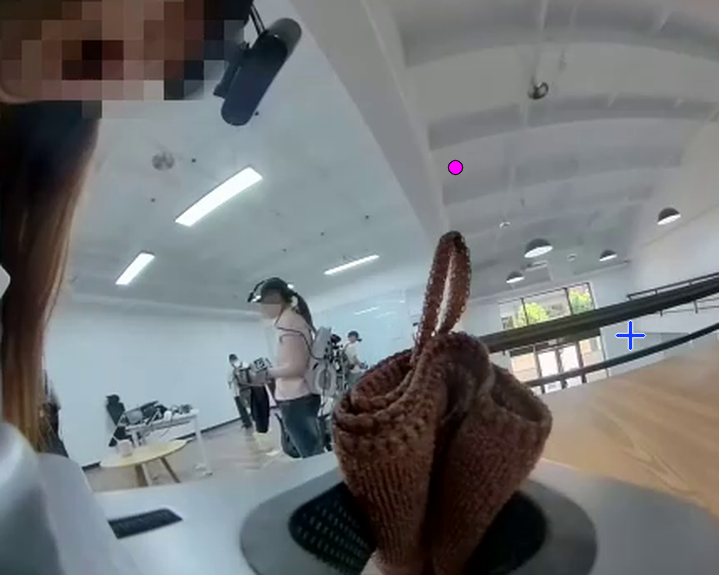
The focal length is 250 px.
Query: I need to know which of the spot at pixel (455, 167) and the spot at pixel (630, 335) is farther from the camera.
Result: spot at pixel (630, 335)
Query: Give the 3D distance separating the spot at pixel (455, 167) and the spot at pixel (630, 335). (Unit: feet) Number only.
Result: 29
